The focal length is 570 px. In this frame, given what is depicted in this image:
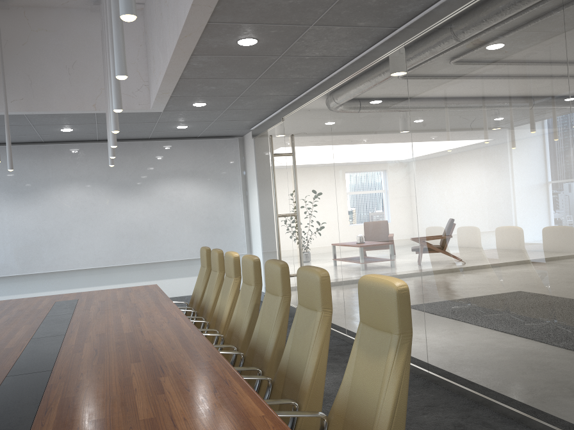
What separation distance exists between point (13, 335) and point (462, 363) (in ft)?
12.8

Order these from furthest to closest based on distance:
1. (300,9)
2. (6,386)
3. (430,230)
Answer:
1. (430,230)
2. (300,9)
3. (6,386)

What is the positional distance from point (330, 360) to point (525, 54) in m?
4.01

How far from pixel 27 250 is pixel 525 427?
30.8 feet

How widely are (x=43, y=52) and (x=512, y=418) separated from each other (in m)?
7.55

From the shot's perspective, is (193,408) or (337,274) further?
(337,274)

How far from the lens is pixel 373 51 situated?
622 centimetres

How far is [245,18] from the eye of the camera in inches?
198

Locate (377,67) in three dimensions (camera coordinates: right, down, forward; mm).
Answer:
(987, -1609, 6220)

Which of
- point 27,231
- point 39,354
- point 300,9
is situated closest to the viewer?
point 39,354

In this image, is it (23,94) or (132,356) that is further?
(23,94)

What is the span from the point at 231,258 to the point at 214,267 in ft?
3.13

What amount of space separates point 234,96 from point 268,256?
373cm

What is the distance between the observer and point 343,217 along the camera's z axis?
740 centimetres

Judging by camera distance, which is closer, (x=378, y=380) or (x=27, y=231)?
(x=378, y=380)

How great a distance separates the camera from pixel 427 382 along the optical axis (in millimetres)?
5586

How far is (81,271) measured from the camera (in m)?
11.3

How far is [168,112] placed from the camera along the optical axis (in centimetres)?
904

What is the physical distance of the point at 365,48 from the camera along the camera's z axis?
6284 millimetres

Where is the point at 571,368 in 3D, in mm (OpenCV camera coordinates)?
(1940, 1045, 3897)

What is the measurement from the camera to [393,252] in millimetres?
6169

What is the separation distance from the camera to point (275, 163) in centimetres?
1003

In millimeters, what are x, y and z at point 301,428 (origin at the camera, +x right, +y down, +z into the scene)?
(82, 1219, 3236)
